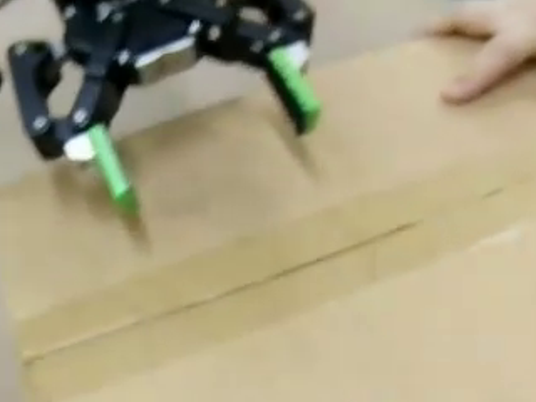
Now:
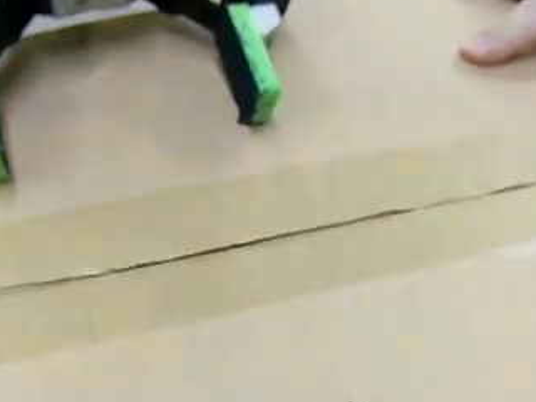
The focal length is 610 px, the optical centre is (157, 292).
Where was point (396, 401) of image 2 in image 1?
[425, 352]
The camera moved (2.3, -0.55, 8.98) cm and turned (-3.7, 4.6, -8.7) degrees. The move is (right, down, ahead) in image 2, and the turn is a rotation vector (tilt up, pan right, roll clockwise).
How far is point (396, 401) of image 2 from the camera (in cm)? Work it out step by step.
Match in image 1: (425, 352)
Lens distortion: too large to triangulate
Depth ≈ 15.9 cm
